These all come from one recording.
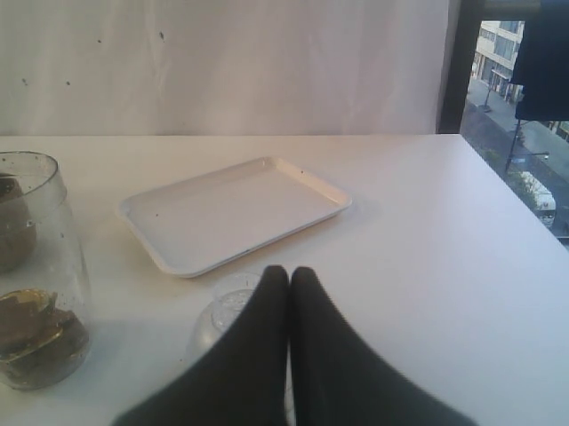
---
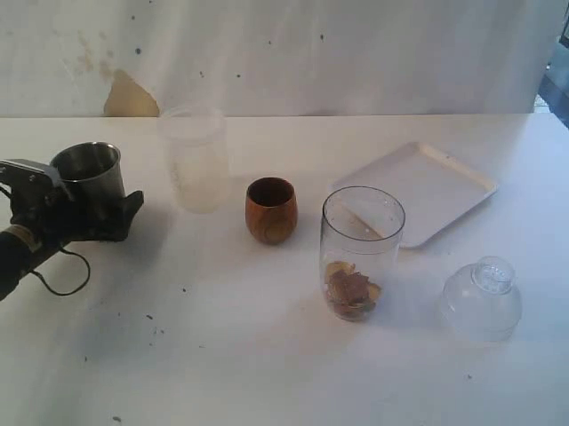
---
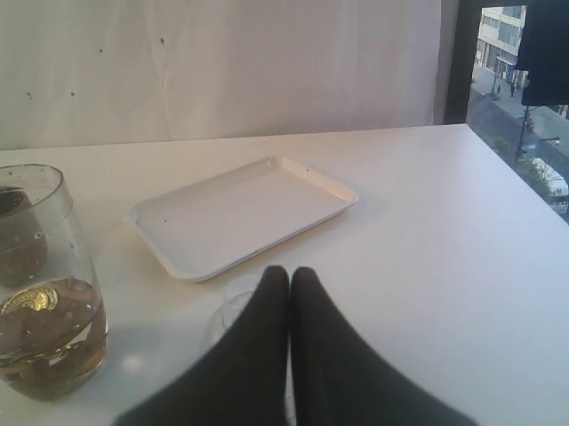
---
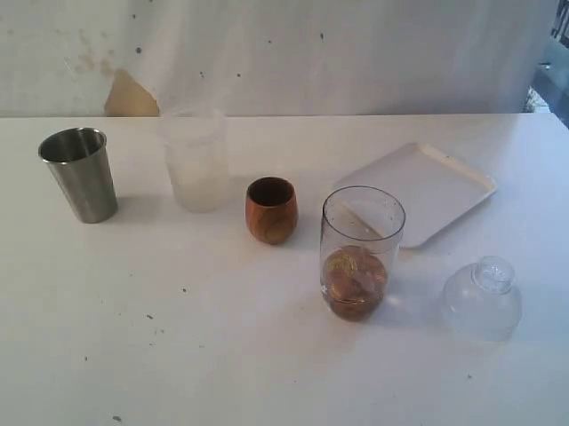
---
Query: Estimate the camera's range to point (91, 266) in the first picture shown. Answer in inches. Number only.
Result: 17.2
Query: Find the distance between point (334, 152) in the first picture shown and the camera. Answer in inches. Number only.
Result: 26.7
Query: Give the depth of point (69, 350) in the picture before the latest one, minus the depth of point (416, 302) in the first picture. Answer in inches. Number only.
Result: -3.2
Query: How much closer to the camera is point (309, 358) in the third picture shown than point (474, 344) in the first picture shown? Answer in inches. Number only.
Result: 10.4
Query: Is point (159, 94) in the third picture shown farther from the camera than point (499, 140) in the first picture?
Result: No
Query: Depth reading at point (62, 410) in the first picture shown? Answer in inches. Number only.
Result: 11.7
